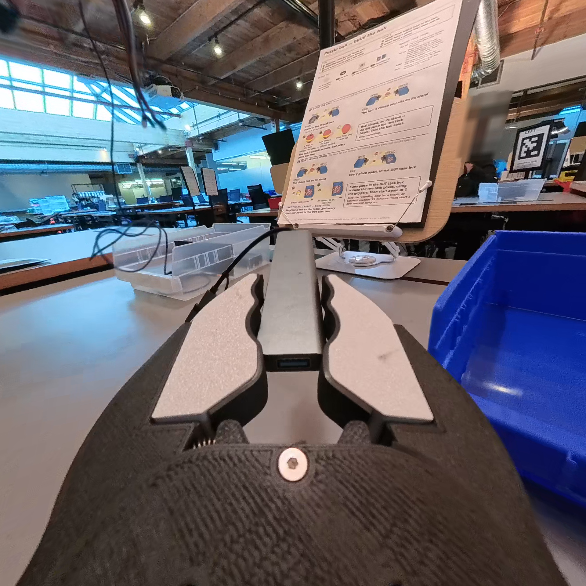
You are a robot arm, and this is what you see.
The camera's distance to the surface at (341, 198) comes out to 47.0 centimeters.
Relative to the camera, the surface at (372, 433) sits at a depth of 6.5 centimeters.
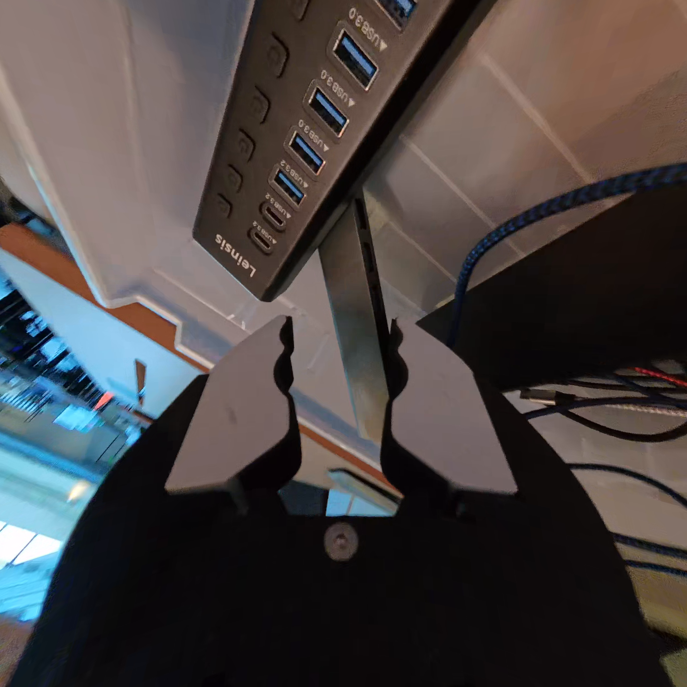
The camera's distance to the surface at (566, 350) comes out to 9.0 centimeters.
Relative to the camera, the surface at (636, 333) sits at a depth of 7.5 centimeters.
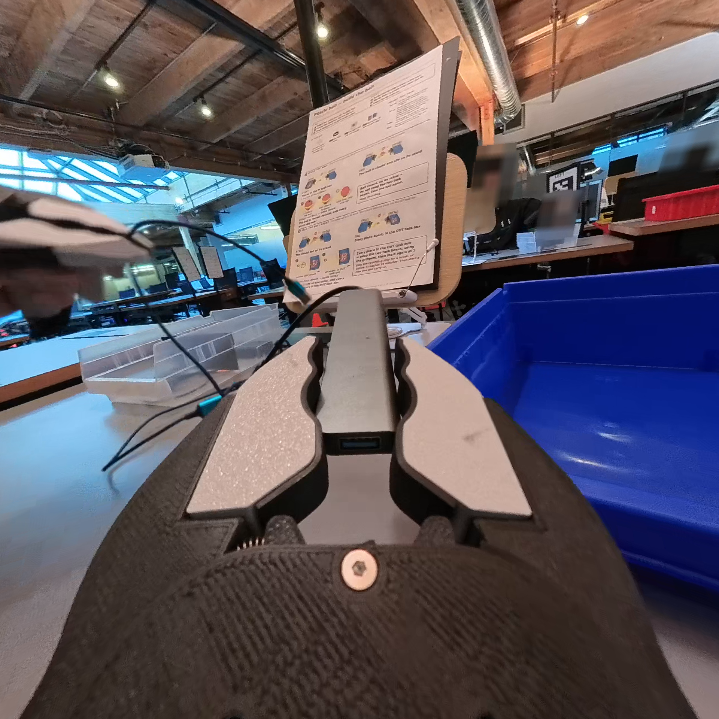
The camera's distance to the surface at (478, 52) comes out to 332.4 centimeters.
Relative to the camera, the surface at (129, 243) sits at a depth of 24.2 centimeters.
